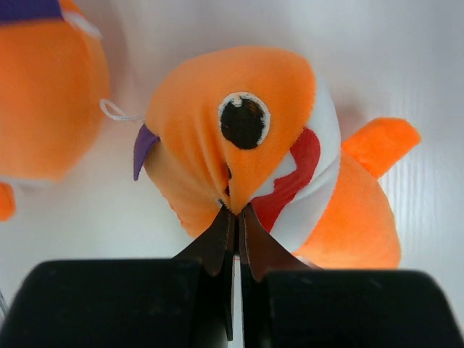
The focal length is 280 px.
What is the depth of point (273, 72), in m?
0.12
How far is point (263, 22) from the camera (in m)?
0.18
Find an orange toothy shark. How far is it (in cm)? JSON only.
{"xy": [250, 138], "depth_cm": 11.6}
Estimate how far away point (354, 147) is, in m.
0.16
